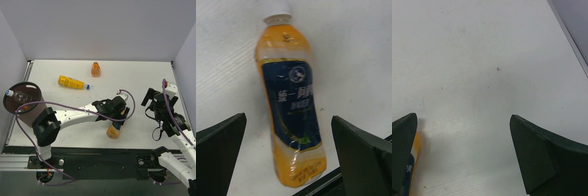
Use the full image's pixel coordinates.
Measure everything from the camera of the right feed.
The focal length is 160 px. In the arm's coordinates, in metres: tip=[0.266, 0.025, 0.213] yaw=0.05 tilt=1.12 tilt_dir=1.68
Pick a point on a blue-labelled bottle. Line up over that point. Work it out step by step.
Blue-labelled bottle: pixel (414, 163)
Where the gripper would land: (477, 129)
Error right in the picture: about -0.126 m
Error up in the picture: about -0.068 m
Picture right, in the arm's axes = (cos(yaw), sin(yaw)) = (cos(0.05), sin(0.05)) = (0.999, 0.050)
Picture up, in the arm's axes = (-sin(yaw), cos(yaw)) = (-0.050, 0.999)
Move = error right * picture right + error up * picture up = -0.126 * (0.999, 0.050) + (-0.068) * (-0.050, 0.999) = (-0.122, -0.074) m
Target = tip + move = (0.266, 0.025) + (-0.122, -0.074) = (0.144, -0.049) m
Distance to move = sqrt((-0.122)^2 + (-0.074)^2) = 0.143 m
Lined up to begin with (within 0.02 m)? 0.143 >= 0.02, so no
